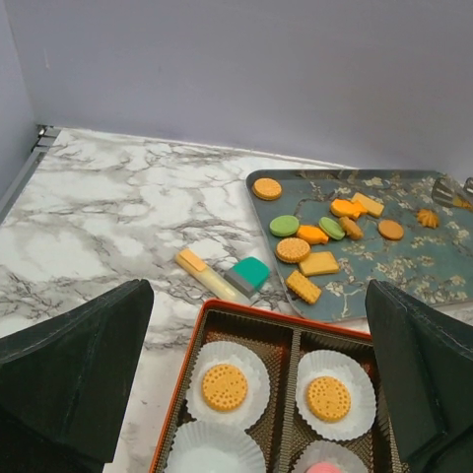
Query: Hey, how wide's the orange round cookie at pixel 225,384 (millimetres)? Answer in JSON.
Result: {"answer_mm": 46}
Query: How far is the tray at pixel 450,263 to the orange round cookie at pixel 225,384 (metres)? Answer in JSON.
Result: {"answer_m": 0.418}
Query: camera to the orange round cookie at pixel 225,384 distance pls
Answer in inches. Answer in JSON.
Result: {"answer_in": 15.7}
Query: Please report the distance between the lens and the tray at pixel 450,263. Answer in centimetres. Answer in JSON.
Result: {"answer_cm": 62.1}
